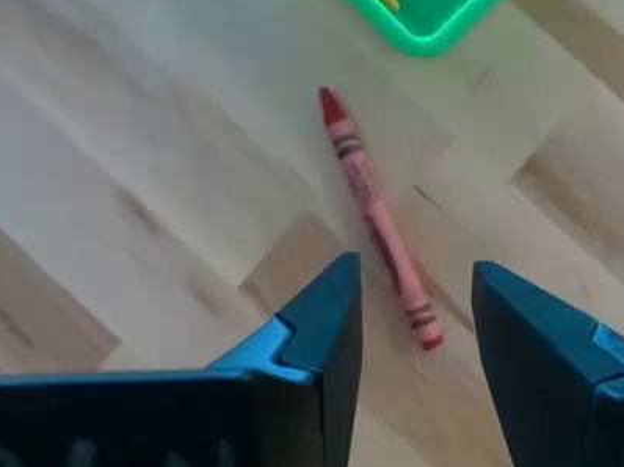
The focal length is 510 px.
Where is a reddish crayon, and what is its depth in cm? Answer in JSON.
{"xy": [350, 151], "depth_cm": 17.2}
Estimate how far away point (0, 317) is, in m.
0.186
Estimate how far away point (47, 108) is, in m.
0.180
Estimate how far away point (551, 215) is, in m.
0.169
